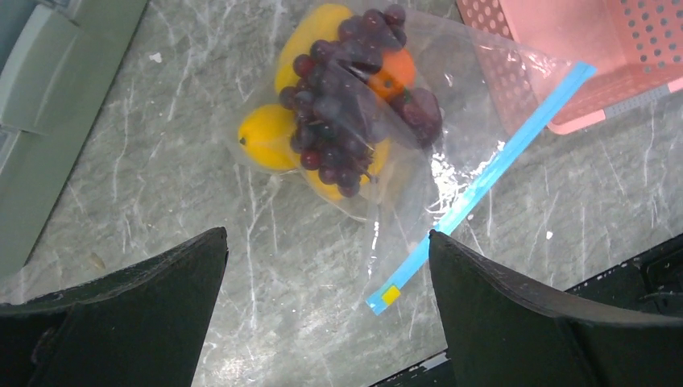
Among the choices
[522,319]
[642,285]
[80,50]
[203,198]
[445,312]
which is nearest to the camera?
[522,319]

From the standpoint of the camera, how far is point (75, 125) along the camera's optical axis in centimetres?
32.6

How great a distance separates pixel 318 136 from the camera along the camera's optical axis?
0.948ft

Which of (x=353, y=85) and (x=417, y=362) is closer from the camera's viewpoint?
(x=353, y=85)

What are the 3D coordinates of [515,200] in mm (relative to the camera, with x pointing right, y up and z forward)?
(215, -6, 424)

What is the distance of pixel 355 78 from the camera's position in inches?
11.42

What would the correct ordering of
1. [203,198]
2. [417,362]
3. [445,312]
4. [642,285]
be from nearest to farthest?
[445,312]
[203,198]
[417,362]
[642,285]

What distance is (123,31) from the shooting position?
13.55 inches

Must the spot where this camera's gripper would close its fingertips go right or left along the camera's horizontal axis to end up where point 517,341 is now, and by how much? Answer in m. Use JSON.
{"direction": "right", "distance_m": 0.044}

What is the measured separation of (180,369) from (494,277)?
9.8 centimetres

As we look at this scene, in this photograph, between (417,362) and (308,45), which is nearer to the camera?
(308,45)

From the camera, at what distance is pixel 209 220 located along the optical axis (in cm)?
38.1

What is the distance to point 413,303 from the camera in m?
0.408

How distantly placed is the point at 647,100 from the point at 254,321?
18.78 inches

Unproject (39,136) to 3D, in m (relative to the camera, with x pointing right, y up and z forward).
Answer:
(-0.247, 0.048, 0.281)

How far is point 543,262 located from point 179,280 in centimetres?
44.4

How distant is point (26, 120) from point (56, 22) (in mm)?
74

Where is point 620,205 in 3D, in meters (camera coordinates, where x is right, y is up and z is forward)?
(0.360, -0.013, 0.441)

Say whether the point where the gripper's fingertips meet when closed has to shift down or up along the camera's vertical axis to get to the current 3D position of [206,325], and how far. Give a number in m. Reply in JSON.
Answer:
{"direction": "down", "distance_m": 0.030}

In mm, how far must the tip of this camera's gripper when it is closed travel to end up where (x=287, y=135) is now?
175

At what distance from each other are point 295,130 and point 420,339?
11.25 inches

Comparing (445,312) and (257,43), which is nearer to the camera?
(445,312)

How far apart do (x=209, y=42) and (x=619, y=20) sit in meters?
0.499

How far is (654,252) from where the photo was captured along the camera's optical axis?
445mm

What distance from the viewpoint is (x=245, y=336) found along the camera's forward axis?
0.385 m

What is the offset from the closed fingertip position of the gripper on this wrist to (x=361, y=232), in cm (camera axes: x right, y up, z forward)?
(3.0, -2.5, 25.1)

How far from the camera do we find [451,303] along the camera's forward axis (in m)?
0.117
